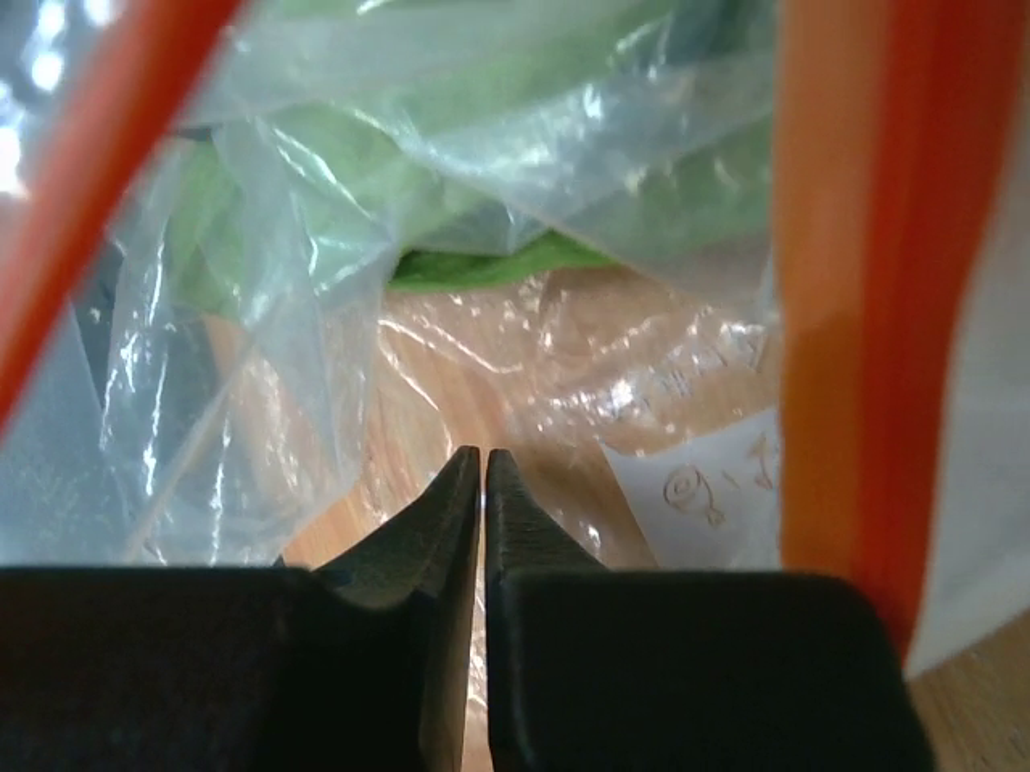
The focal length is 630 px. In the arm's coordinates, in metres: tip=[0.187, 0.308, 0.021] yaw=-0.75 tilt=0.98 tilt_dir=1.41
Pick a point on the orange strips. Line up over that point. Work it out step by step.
Orange strips: at (837, 290)
Going straight down, the gripper lands at: (509, 456)
Gap right in the image ≈ 0.074 m
Gap up in the image ≈ 0.038 m
Image right, in the arm's axes = (cos(yaw), sin(yaw)) = (cos(-0.75), sin(-0.75)) = (0.732, -0.682)
Image up, in the arm's axes = (-sin(yaw), cos(yaw)) = (0.682, 0.732)
Move = gap right * image right + gap up * image up = 0.074 * (0.732, -0.682) + 0.038 * (0.682, 0.732) = (0.080, -0.023) m
Target = tip + move = (0.187, 0.308) + (0.080, -0.023) = (0.267, 0.285) m
Distance to move = sqrt(0.080^2 + (-0.023)^2) = 0.083 m
Already lined up (within 0.02 m)? 0.083 >= 0.02, so no
